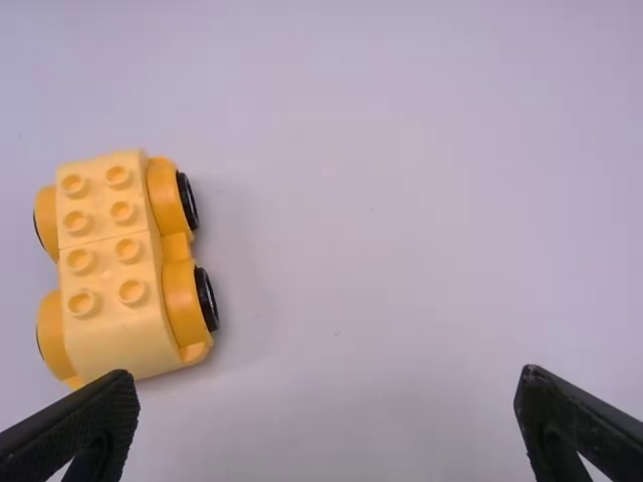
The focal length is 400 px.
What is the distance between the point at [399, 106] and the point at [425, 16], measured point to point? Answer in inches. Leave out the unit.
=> 3.5
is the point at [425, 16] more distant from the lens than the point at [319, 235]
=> Yes
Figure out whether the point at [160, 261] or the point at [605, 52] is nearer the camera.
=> point at [160, 261]
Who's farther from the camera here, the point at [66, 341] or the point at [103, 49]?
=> point at [103, 49]
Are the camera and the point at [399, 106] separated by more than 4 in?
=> Yes
